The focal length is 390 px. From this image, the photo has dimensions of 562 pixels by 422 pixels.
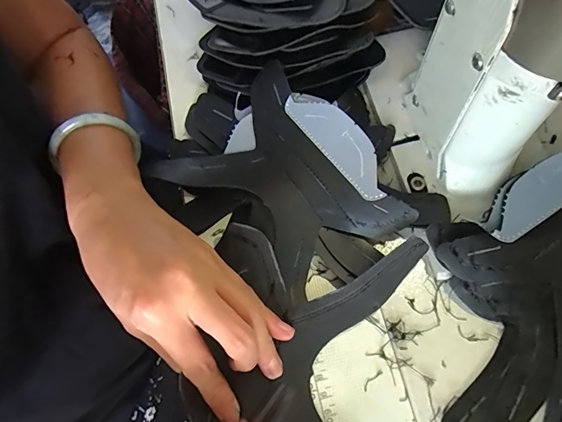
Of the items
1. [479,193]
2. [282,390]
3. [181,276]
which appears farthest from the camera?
[479,193]

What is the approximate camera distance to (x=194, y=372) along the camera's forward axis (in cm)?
20.7

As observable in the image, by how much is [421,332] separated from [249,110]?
0.190 meters

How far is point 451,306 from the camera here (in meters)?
0.251

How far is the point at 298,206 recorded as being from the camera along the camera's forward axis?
263 millimetres

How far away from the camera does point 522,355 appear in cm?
23.0

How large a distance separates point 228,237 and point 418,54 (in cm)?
20.9

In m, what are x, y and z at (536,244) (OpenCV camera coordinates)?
(0.152, 0.020, 0.233)

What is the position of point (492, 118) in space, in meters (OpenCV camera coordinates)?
(0.113, -0.049, 0.210)

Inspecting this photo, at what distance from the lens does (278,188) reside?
26.3 centimetres

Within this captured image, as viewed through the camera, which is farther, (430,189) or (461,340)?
(430,189)

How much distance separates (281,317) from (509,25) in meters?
0.189

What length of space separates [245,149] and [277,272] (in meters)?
0.089

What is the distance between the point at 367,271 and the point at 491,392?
3.88 inches

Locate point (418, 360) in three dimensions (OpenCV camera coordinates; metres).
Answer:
(0.084, 0.092, 0.239)

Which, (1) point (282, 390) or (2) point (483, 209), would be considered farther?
(2) point (483, 209)

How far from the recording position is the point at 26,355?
0.904 feet

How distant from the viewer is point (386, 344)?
0.246 m

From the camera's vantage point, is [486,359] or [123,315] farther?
[486,359]

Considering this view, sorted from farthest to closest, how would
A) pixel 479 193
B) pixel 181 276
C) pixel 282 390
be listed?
pixel 479 193 > pixel 282 390 > pixel 181 276

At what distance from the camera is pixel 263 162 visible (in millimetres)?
269

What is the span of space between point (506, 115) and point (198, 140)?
20.1 centimetres

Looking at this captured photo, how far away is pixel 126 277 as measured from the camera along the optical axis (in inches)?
7.83
